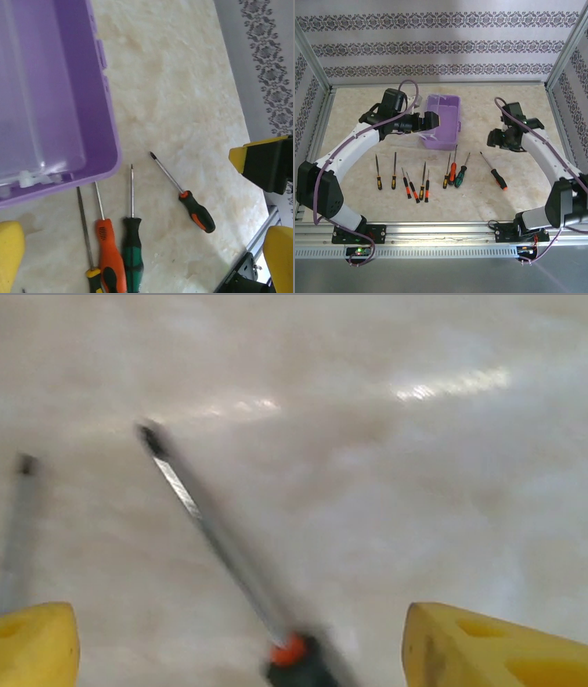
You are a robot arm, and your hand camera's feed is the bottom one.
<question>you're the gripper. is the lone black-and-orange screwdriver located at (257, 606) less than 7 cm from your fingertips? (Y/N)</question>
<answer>N.</answer>
